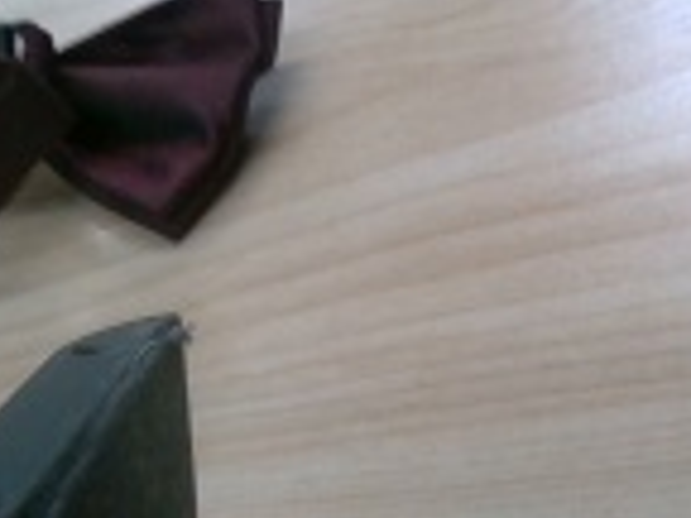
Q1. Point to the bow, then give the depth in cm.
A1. x=64, y=93, 21 cm

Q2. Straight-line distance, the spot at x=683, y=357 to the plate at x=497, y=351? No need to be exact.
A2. Not in frame

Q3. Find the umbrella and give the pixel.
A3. Not found

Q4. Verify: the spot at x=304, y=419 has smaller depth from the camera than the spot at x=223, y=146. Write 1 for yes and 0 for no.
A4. 1

